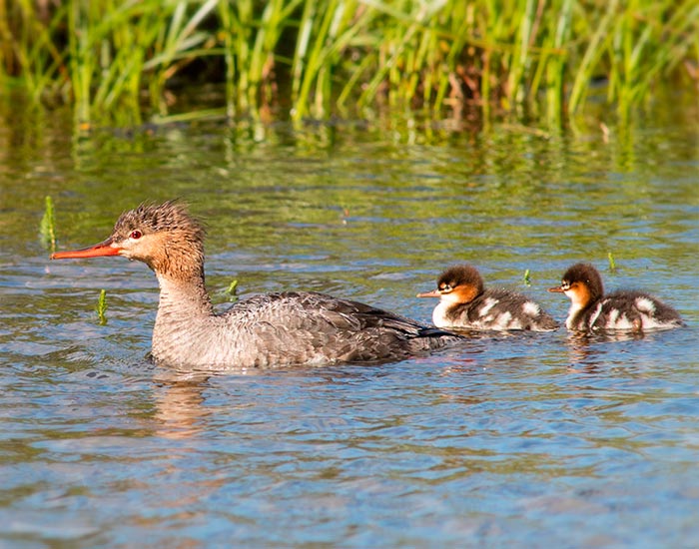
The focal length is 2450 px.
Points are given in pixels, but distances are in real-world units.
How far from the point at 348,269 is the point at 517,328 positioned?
9.94 feet

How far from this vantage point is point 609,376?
13648mm

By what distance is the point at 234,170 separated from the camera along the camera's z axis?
2684cm

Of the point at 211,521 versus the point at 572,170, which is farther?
the point at 572,170

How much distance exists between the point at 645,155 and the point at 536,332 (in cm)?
1144

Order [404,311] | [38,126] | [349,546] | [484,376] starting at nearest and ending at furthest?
1. [349,546]
2. [484,376]
3. [404,311]
4. [38,126]

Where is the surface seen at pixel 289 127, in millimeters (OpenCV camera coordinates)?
(-775, -1890, 31484)

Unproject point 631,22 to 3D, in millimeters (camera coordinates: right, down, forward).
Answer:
(3497, -3125, 30406)

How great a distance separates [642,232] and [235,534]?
11.6m

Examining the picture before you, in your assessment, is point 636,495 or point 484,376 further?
point 484,376

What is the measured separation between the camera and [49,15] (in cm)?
3637

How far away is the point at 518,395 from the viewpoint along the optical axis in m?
13.0

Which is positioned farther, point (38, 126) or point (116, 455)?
point (38, 126)

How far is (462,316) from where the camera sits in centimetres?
1708

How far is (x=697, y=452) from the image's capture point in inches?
436

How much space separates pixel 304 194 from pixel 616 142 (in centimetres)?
595

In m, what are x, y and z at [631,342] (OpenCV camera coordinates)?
(1.76, 0.43, 15.34)

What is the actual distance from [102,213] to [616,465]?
1254 cm

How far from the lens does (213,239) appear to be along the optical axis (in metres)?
21.2

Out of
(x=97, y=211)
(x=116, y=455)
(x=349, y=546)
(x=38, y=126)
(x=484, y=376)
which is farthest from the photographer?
(x=38, y=126)

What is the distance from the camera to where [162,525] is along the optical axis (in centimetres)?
984

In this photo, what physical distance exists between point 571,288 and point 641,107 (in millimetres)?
17946

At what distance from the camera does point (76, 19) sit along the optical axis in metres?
34.0
